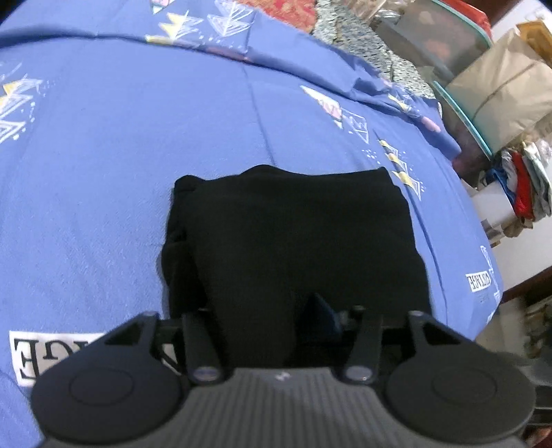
* **far object the surface at column 429, row 363 vs the surface at column 476, row 141:** The surface at column 476, row 141.
* **3D dist the surface at column 463, row 203 to the surface at column 234, row 132:** 0.57 m.
* **the surface at column 366, row 166 depth (from camera):** 0.32 m.
* **camera-to-surface at column 388, row 407 distance:** 0.05 m.
* **more distant of the surface at column 108, row 216 / the surface at column 463, row 203:** The surface at column 463, row 203.
* **camera-to-surface at column 234, row 132 distance:** 0.25 m.
